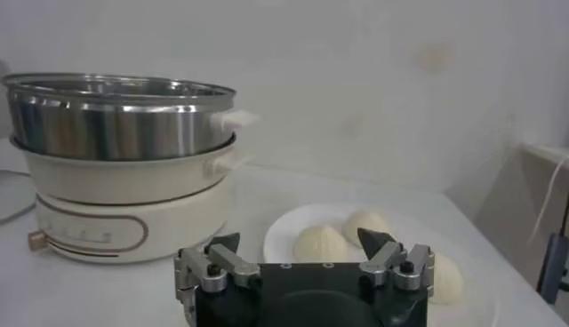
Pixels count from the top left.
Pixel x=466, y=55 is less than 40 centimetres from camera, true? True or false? False
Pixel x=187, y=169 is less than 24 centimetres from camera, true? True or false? False
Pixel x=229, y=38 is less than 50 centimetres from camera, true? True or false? False
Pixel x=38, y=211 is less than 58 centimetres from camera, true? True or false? True
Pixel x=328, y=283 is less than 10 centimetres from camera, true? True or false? False
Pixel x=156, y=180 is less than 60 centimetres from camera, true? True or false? True
